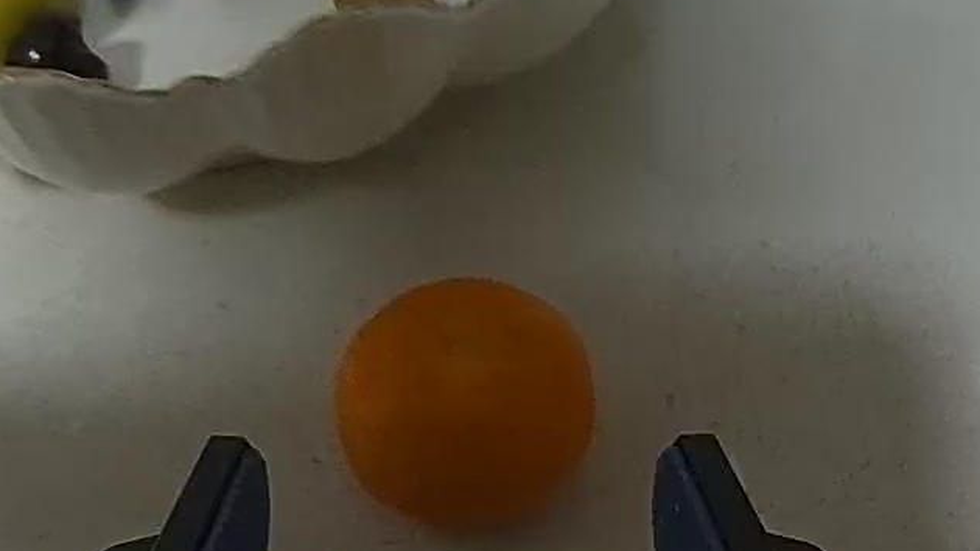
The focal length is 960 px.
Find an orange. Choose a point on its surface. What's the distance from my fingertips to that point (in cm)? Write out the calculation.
Where the fingertips would meet: pixel (469, 460), depth: about 12.9 cm
Orange: pixel (464, 402), depth: about 15.2 cm
Ahead = object depth - fingertip depth = 15.2 - 12.9 = 2.3 cm
Right of the fingertips: about -0.1 cm
Down from the fingertips: about -0.4 cm
Straight-line distance = sqrt(ahead^2 + right^2 + down^2) = sqrt(2.3^2 + (-0.1)^2 + (-0.4)^2) = 2.3 cm
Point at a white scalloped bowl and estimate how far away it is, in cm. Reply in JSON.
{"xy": [542, 49], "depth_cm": 21.8}
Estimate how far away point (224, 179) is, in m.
0.240
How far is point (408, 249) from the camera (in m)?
0.219
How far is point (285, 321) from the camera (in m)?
0.206
